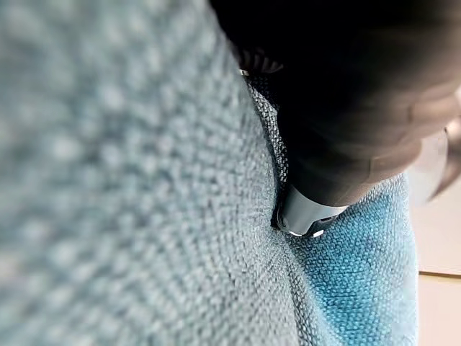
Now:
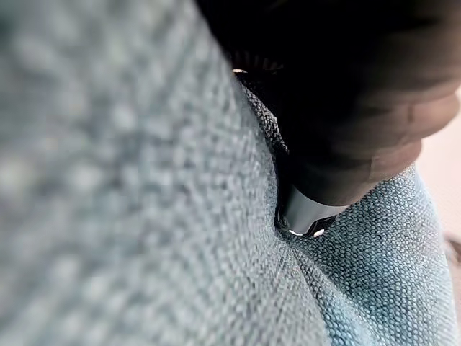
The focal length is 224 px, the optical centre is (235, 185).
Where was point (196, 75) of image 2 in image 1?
moved
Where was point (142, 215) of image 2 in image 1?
moved
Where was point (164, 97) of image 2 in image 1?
moved
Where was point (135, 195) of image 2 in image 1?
moved
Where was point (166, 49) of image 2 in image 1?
moved
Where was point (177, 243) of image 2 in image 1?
moved
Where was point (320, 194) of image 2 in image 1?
on the gripper
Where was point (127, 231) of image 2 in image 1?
moved
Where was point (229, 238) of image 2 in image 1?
moved
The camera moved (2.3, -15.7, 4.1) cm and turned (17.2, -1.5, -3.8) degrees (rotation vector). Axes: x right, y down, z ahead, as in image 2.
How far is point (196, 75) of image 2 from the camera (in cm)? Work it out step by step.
Same point in image 1: it moved, so can't triangulate
Estimated depth ≈ 4.4 cm
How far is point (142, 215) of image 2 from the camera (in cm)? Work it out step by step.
Same point in image 1: it moved, so can't triangulate
Estimated depth ≈ 4.0 cm
